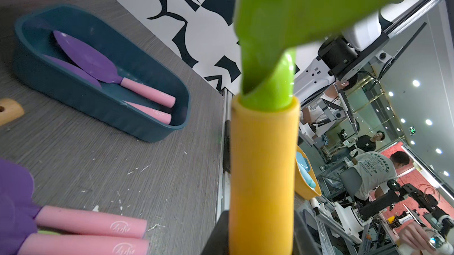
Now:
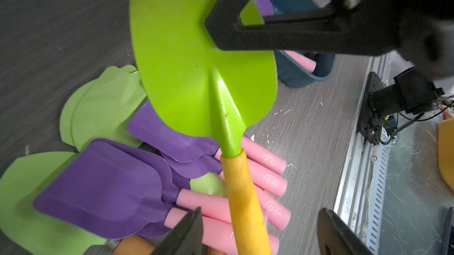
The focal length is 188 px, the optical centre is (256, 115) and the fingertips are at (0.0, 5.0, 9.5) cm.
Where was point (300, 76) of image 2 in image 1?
[155, 128]
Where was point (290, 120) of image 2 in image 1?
[150, 176]
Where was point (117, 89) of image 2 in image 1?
out of view
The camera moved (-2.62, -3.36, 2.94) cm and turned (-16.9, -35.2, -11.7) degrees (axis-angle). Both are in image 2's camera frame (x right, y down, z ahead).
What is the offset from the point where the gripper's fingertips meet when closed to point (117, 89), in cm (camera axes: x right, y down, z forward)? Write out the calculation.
Match in image 1: out of view, so can't triangulate
Estimated depth ≈ 20.9 cm
Right of the camera ≈ -15.4 cm
Down from the camera ≈ -2.7 cm
Offset = (right, down, depth) − fingertips = (-15.4, -2.7, 20.9) − (0.0, 5.0, 9.5) = (-15.4, -7.7, 11.4) cm
Between the fingers? no
